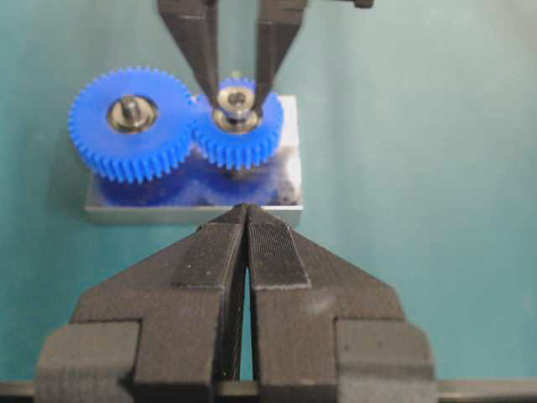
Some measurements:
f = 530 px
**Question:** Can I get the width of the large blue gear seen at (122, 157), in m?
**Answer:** 0.078 metres.

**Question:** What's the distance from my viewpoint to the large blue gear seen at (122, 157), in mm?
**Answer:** 330 millimetres.

